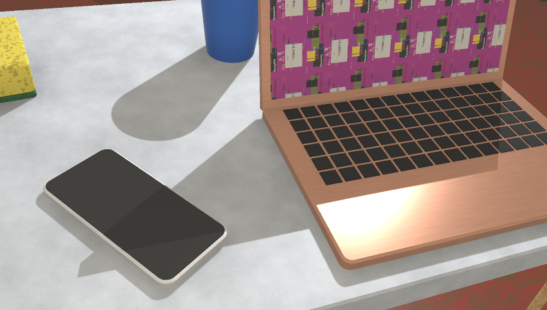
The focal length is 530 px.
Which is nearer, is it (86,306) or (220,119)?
(86,306)

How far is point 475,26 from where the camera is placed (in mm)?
594

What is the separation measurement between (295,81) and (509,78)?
2.261m

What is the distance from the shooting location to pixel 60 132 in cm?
50.6

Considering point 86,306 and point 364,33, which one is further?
point 364,33

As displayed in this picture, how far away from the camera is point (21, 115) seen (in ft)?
1.702

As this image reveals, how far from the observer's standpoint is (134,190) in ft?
1.467

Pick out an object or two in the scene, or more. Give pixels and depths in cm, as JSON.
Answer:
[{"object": "laptop", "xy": [401, 122], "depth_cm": 54.9}, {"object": "phone", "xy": [137, 216], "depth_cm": 42.6}]

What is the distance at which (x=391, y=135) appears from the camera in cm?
53.1

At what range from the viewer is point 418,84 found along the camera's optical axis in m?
0.599

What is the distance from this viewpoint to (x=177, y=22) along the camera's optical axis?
685 millimetres

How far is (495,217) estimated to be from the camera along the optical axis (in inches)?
18.10

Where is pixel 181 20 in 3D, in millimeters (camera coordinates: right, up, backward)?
(-119, 174, -691)

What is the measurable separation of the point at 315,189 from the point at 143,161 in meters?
0.158

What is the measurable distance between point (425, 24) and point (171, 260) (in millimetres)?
366

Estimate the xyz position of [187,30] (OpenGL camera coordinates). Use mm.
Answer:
(-108, 157, -674)

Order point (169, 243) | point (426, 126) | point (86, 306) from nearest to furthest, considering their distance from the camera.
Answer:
point (86, 306) < point (169, 243) < point (426, 126)

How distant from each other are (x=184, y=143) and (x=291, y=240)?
0.490 ft
